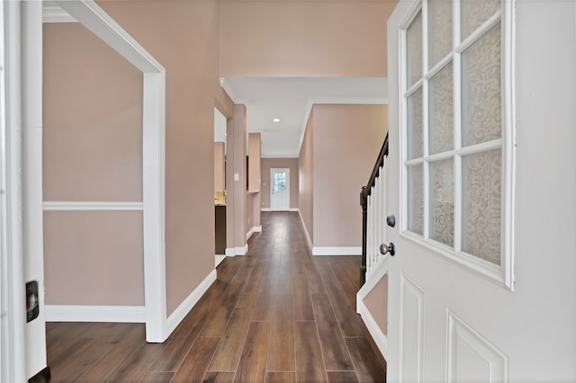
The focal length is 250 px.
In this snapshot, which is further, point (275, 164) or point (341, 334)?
point (275, 164)

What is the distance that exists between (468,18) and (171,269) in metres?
2.19

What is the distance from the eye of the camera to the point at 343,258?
395 cm

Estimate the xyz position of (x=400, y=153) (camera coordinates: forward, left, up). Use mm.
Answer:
(1057, -470, 159)

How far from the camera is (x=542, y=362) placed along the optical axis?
462 mm

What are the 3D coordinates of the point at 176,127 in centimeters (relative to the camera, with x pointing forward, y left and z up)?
(208, 91, 53)

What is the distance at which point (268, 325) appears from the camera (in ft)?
6.74

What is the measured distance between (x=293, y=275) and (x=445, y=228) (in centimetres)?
259

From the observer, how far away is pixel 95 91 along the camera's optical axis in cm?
209

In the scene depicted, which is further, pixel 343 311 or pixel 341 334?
pixel 343 311

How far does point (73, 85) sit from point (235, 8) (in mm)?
2150

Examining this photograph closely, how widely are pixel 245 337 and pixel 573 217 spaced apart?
77.5 inches

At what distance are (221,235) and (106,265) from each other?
210cm

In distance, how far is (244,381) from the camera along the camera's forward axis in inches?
57.6

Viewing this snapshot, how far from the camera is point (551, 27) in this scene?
17.5 inches

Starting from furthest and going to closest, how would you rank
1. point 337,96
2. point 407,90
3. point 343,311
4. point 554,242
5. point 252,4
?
point 337,96, point 252,4, point 343,311, point 407,90, point 554,242

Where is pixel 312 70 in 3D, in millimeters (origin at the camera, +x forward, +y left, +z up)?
(3252, -317, 1552)

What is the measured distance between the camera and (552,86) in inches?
17.4

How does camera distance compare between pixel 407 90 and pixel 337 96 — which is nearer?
pixel 407 90

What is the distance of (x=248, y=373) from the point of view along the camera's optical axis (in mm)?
1521

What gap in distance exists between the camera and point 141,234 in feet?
6.88

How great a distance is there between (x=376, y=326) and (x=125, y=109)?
8.47ft

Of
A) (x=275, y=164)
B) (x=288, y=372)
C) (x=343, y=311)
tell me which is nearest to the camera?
(x=288, y=372)
